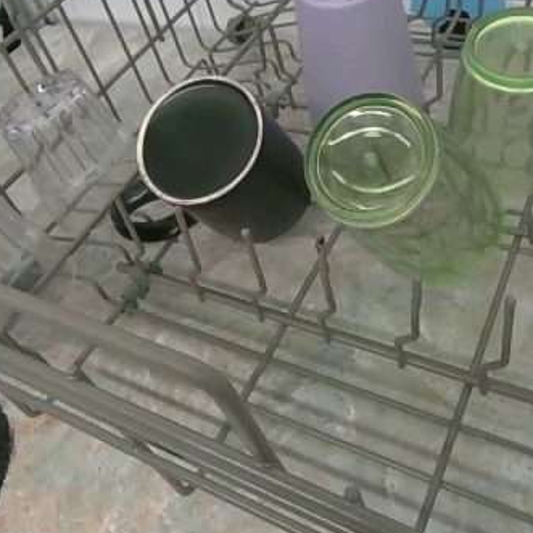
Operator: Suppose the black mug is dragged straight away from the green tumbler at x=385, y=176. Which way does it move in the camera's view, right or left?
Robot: Left
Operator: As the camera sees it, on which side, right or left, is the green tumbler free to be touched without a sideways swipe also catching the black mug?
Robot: Right
